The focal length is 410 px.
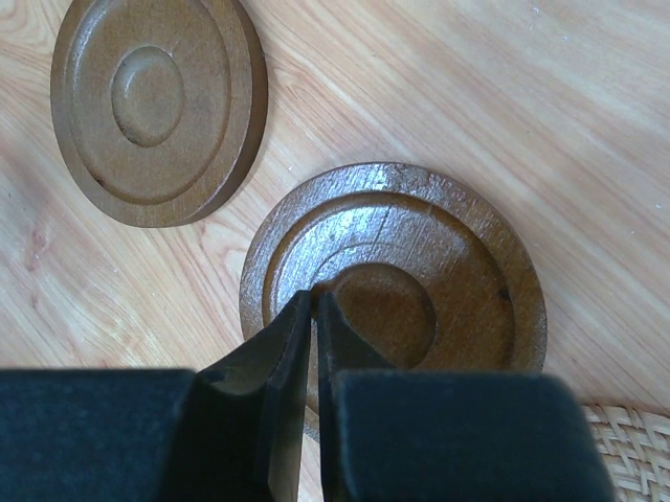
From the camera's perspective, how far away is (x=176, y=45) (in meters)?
0.160

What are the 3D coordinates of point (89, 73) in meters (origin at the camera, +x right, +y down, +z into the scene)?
(-0.108, -0.078, 0.179)

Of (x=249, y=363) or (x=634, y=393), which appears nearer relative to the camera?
(x=249, y=363)

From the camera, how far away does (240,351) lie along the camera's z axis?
0.089 meters

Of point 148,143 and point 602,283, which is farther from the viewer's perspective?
point 148,143

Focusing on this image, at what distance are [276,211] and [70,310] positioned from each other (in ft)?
0.472

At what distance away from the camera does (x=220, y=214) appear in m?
0.173

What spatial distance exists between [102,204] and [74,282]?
0.190ft

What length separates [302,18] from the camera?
0.486 ft

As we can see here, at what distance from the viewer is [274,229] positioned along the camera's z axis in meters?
0.154

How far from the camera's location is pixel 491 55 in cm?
12.7

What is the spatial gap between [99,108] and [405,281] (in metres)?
0.154

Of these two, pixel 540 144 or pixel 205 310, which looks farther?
pixel 205 310

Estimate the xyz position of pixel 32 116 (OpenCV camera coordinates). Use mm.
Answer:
(-155, -68, 209)

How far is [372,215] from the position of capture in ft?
0.456

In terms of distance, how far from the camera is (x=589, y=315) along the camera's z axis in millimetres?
126

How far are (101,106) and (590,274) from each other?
0.204m
